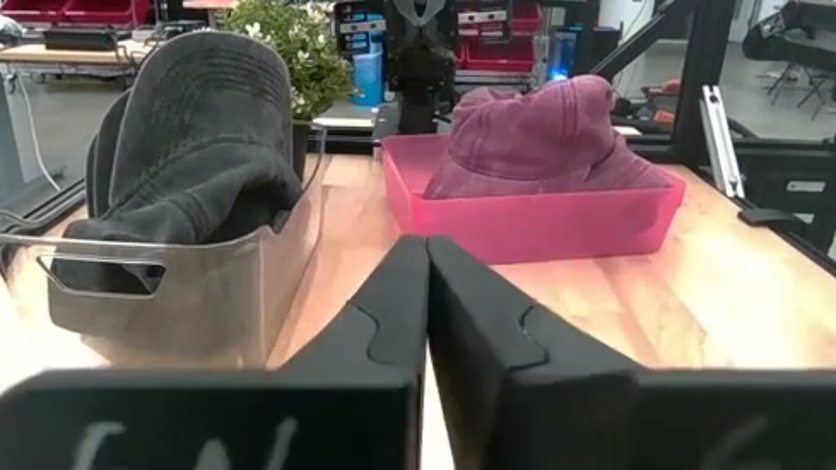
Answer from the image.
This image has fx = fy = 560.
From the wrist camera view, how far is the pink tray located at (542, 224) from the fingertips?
~16.7 inches
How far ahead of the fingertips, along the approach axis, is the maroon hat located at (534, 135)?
~14.7 inches
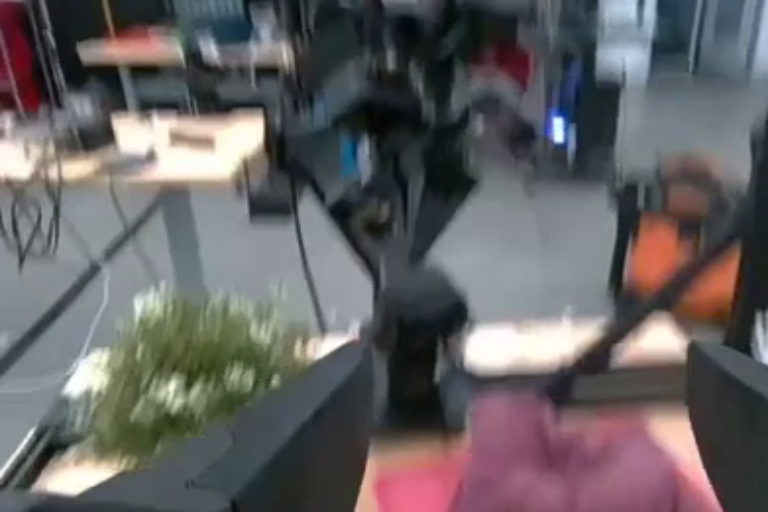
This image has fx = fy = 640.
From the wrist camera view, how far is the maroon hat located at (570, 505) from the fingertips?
~13.1 inches
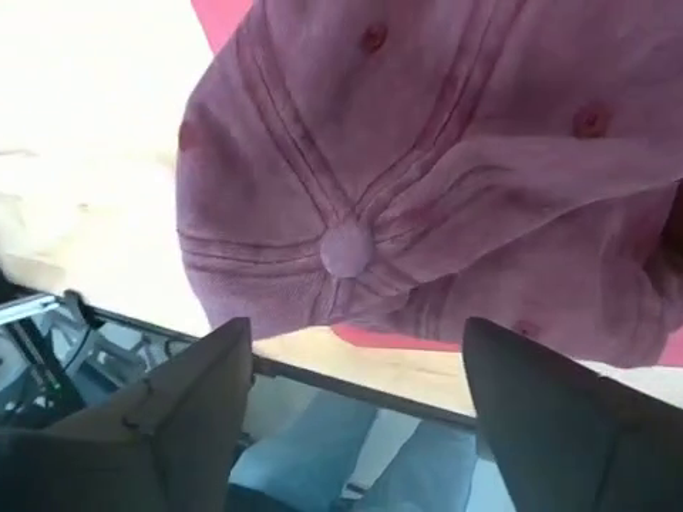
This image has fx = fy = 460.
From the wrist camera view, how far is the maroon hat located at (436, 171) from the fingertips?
~1.9 inches
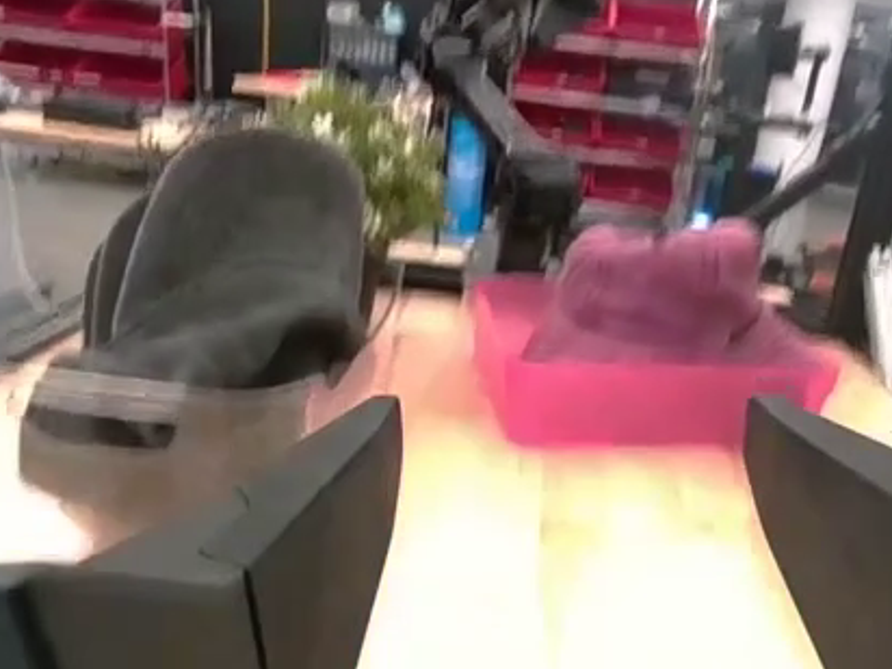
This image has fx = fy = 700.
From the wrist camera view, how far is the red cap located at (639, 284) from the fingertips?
~15.9 inches
